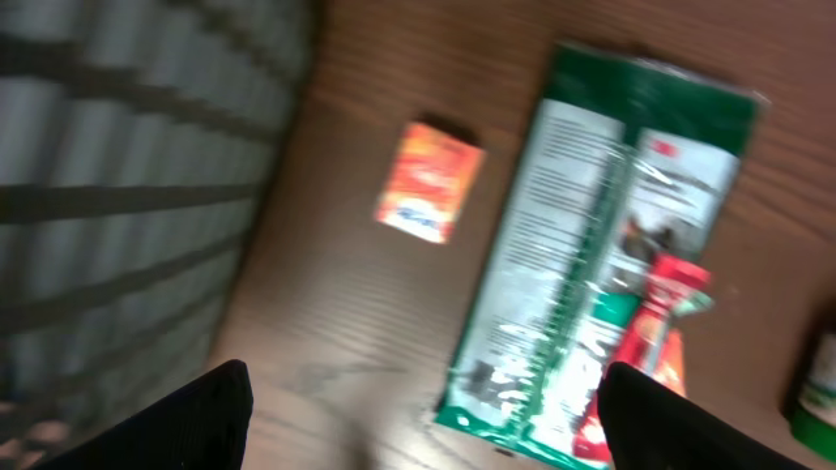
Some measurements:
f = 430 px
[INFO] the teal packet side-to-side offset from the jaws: Right 15.0 centimetres
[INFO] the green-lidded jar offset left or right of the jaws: Right 28.6 centimetres
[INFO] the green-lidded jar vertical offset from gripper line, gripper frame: Down 18.1 centimetres
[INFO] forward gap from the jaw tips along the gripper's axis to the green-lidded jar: 14.6 centimetres
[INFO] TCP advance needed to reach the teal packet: 21.8 centimetres
